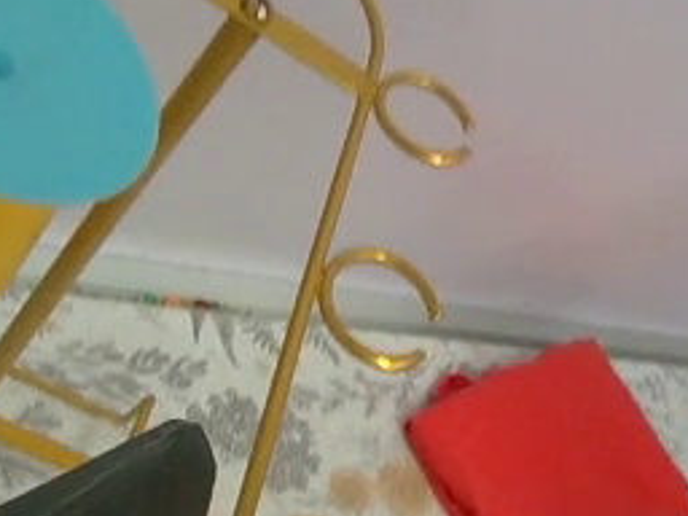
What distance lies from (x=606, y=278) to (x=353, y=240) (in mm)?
226

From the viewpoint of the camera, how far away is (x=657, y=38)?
55.5 centimetres

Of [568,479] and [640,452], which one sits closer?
[568,479]

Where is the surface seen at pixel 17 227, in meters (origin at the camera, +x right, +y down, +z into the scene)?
(-0.104, -0.009, 0.362)

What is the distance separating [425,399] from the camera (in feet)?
2.330

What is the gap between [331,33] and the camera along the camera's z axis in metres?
0.518

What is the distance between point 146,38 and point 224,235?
0.593 ft

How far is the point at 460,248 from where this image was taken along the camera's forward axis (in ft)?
2.368

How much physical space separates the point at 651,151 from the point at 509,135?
10.7 centimetres

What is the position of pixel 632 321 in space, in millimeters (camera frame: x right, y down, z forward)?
(249, 54, 877)

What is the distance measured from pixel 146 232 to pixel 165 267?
32 millimetres

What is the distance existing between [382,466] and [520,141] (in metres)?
0.222

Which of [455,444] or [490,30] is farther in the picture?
[455,444]

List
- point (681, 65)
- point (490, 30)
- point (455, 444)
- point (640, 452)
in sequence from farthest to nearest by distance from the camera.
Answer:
point (640, 452)
point (455, 444)
point (681, 65)
point (490, 30)

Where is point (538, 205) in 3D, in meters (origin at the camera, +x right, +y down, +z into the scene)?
(0.130, -0.035, 0.689)

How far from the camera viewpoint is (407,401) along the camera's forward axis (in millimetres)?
701

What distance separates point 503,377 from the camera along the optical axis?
0.717 m

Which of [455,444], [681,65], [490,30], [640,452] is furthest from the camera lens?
[640,452]

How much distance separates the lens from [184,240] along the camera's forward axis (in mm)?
663

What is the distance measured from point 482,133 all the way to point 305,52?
12.56 inches

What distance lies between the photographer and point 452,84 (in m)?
0.564

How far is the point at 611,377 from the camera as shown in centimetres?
77.3

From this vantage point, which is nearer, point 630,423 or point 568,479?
point 568,479
